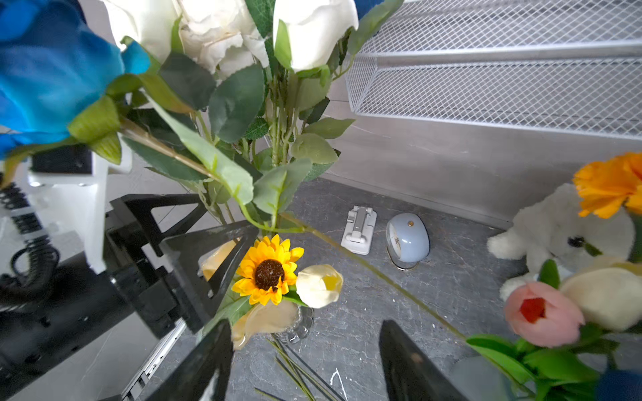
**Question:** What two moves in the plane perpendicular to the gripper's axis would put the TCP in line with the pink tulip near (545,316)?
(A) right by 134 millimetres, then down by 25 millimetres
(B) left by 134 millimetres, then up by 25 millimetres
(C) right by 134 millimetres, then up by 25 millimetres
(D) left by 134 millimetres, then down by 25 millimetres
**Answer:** A

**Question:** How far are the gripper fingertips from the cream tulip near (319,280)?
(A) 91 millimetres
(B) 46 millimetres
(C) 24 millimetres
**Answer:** A

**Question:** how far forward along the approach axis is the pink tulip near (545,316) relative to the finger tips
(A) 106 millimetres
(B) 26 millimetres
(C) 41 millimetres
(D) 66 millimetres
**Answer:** B

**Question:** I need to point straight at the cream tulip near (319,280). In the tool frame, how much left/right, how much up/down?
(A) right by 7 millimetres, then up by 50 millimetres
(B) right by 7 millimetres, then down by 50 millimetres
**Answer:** B

